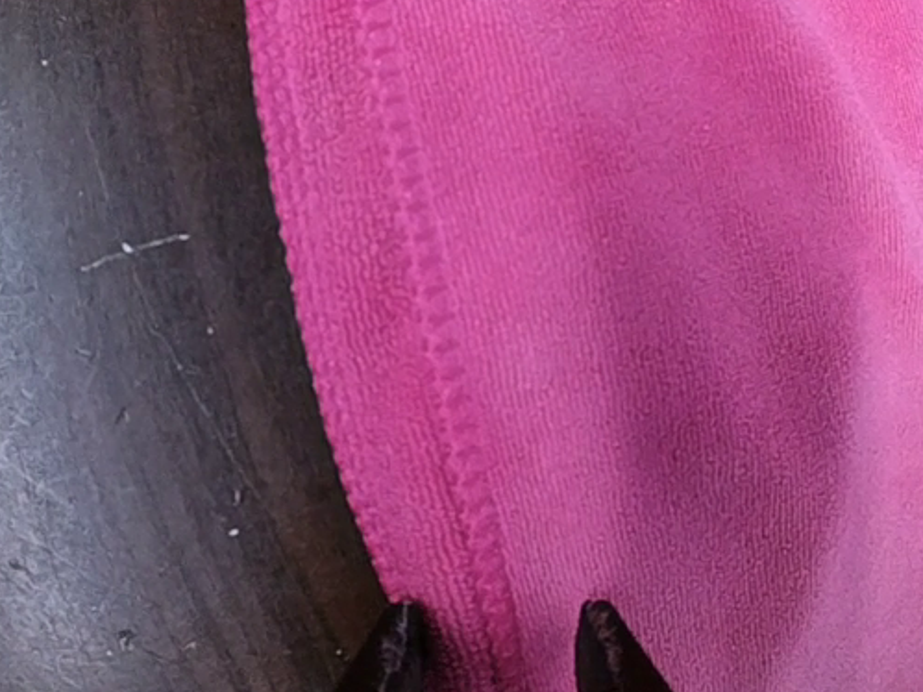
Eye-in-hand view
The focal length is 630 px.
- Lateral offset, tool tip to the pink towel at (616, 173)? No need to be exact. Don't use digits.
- Right by two centimetres.
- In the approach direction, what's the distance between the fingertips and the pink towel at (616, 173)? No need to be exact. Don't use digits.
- Four centimetres.
